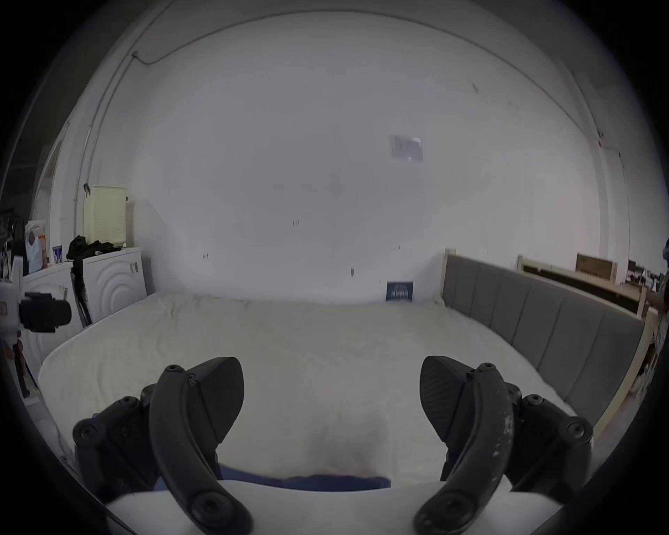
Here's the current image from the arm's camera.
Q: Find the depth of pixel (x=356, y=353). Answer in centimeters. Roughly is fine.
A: approximately 64 centimeters
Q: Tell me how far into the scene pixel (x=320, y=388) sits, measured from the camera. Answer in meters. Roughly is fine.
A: approximately 0.48 meters
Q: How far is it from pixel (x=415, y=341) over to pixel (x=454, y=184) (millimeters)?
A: approximately 1067 millimeters
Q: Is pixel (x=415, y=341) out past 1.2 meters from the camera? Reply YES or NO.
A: NO
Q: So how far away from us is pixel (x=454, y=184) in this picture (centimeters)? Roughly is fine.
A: approximately 110 centimeters
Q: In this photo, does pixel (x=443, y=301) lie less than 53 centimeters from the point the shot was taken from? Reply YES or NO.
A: NO
